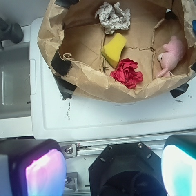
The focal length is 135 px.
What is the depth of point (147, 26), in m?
0.30
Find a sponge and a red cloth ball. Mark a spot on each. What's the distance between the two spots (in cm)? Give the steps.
Sponge: at (114, 49), depth ≈ 26.4 cm
Red cloth ball: at (127, 73), depth ≈ 24.5 cm
Gap across the image ≈ 5.6 cm
Depth gap = 26.4 - 24.5 = 1.9 cm
Distance = sqrt(gap across the image^2 + depth gap^2) = sqrt(5.6^2 + 1.9^2) = 5.9 cm
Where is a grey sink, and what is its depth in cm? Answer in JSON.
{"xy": [7, 87], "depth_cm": 31.5}
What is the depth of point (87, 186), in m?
0.28
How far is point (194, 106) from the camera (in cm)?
28.8
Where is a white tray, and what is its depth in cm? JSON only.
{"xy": [123, 116], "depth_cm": 28.9}
